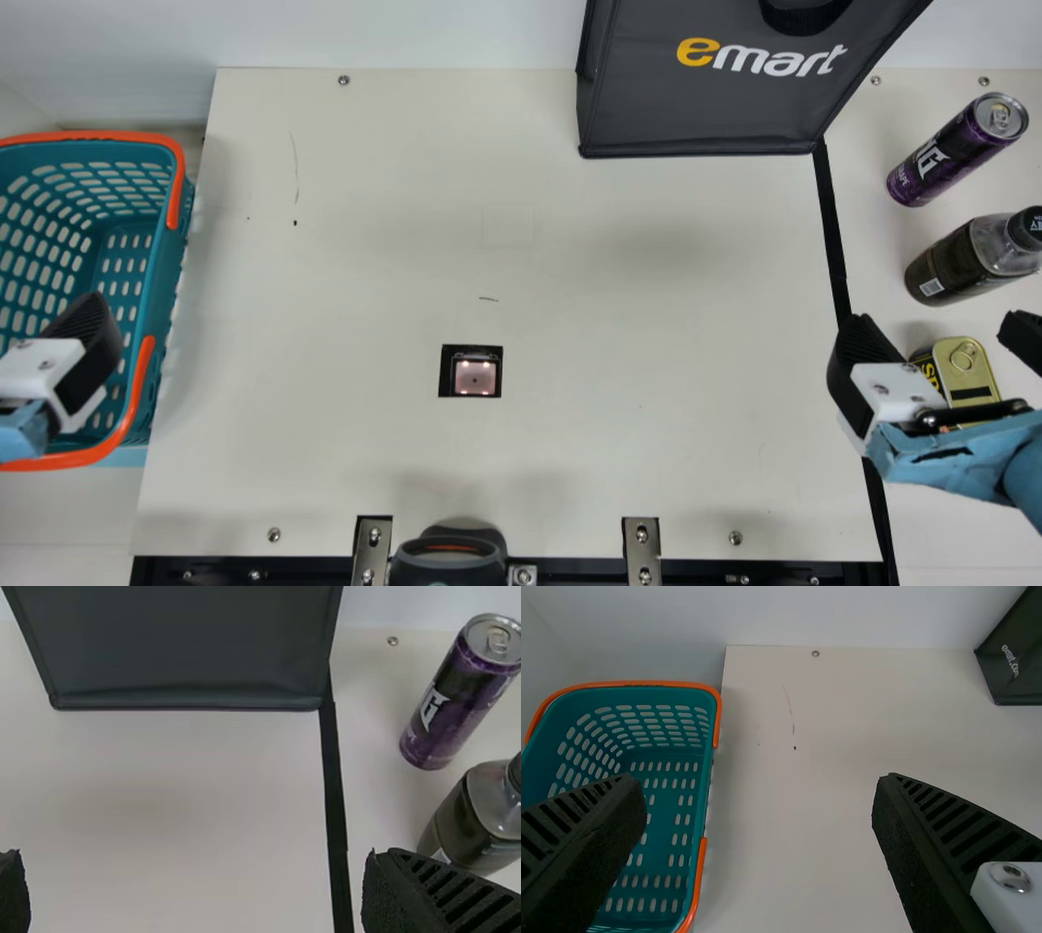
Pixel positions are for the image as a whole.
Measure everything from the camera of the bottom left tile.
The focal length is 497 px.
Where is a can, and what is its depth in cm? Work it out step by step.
Position in the image: (464, 693)
Opposite edges: (406, 758), (515, 620)
Size in pixels = √((515 - 406)² + (758 - 620)²) = 176 px
Physical size ≈ 15.6 cm
Depth = focal length · physical size / size in pixels = 497 · 15.6 / 176 = 44.1 cm
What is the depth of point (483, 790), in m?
0.355
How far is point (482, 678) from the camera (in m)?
0.388
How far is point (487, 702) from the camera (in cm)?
41.1
